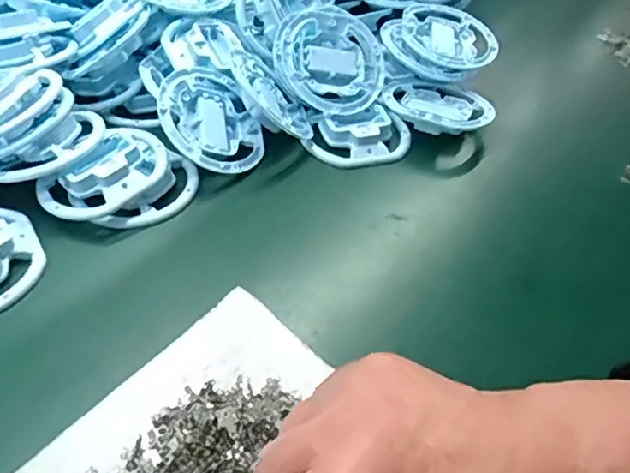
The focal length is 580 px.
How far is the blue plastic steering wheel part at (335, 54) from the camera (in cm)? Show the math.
Opposite edges: (272, 60), (384, 60)
True size ≈ 10.7 cm
Size in the image = 384 - 272 = 112 px
Depth = focal length · true size / size in the image = 580 · 10.7 / 112 = 55.4 cm
